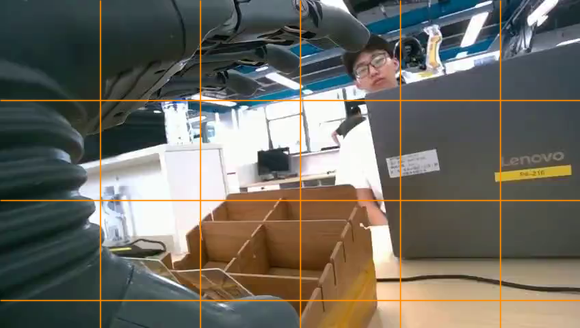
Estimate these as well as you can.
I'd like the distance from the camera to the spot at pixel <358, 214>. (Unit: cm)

28.8

